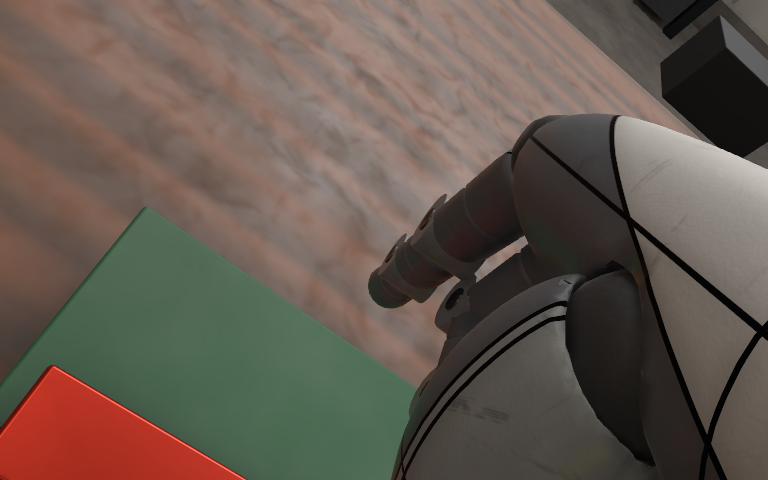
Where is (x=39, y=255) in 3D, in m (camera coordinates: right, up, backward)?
(-0.166, -0.007, -0.338)

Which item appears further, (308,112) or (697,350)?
(308,112)

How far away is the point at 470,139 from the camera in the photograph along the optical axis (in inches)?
24.41

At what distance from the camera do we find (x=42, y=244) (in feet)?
1.12

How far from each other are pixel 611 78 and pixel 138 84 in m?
0.65

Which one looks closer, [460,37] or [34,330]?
[34,330]

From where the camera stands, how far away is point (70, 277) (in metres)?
0.34

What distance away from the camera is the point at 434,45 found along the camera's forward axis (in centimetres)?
67.0

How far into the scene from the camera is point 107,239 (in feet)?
1.19

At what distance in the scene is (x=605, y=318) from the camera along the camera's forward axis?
8.3 cm

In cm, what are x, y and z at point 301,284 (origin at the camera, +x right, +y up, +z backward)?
(-5.0, -2.7, -42.3)

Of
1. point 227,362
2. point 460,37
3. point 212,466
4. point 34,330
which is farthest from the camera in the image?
point 460,37

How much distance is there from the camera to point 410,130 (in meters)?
0.57

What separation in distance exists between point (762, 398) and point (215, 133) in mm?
417

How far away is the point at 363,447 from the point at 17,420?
146 mm

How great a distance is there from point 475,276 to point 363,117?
37.8cm

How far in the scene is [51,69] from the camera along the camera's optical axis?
1.307 ft

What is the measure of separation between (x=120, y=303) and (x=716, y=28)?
112.4 cm

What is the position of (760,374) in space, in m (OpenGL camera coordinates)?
(0.033, -0.012, -0.063)

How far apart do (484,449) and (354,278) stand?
1.197ft

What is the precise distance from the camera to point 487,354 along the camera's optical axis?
0.297 ft

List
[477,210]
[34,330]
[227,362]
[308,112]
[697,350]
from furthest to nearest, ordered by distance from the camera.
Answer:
1. [308,112]
2. [34,330]
3. [227,362]
4. [477,210]
5. [697,350]

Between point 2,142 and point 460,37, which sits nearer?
point 2,142
